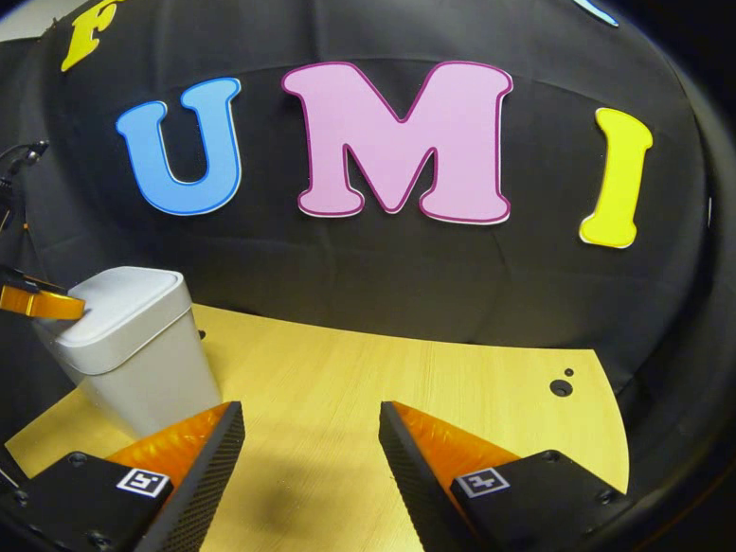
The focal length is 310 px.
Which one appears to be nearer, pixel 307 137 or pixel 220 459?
pixel 220 459

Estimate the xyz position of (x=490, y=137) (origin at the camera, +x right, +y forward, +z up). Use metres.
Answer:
(0.194, 0.384, 0.229)

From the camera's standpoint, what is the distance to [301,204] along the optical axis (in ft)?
1.658

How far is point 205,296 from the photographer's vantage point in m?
0.710

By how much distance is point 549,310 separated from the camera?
0.533 m

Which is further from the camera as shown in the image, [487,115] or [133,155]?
[133,155]

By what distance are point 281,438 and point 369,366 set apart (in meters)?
0.241

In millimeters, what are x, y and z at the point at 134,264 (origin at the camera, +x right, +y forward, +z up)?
(-662, 681, 42)

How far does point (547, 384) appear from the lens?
50.7 cm

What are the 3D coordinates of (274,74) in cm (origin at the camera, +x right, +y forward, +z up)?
(-13.1, 37.9, 38.3)

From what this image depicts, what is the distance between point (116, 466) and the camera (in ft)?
0.165

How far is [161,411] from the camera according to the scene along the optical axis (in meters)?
0.300

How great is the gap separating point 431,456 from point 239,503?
387mm

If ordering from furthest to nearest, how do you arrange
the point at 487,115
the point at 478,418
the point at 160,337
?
1. the point at 478,418
2. the point at 487,115
3. the point at 160,337

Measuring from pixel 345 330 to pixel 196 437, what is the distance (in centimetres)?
60.1

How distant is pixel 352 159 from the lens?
17.53 inches

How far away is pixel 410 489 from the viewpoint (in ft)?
0.284

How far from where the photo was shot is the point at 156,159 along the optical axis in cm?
47.7

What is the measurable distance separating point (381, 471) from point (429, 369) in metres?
0.261

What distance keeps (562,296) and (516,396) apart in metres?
0.230

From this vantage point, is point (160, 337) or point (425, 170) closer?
point (160, 337)

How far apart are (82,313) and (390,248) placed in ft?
1.593

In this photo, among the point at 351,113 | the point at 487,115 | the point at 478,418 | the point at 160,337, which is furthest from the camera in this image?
the point at 478,418
